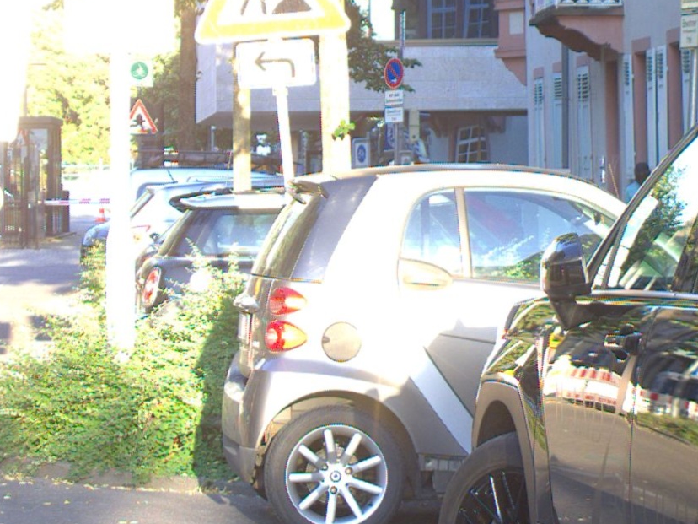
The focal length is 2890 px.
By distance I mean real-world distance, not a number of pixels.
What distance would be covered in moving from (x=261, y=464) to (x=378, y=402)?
0.55m

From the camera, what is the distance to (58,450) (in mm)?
15260

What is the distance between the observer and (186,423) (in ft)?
47.9

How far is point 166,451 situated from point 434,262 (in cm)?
325

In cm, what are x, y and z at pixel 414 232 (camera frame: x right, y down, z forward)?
(27, -12, 1187)

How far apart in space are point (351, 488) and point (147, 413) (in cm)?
306

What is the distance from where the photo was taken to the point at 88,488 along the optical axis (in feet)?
46.9

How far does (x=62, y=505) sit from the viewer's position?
13.4 meters

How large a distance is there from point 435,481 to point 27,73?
199 inches

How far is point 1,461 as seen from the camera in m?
15.5

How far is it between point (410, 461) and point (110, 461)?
324cm

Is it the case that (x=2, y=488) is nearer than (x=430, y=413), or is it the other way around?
(x=430, y=413)

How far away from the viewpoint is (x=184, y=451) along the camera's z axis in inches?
570

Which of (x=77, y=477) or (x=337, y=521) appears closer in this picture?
(x=337, y=521)

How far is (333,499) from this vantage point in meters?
11.7

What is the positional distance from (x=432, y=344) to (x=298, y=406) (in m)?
0.60

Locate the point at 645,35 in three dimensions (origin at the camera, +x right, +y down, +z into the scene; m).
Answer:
(3.94, -2.98, 38.34)

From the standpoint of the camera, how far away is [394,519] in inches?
462

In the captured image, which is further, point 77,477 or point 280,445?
point 77,477

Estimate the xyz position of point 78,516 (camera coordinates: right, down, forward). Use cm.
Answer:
(-121, 113, 1289)

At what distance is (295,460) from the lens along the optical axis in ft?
38.7
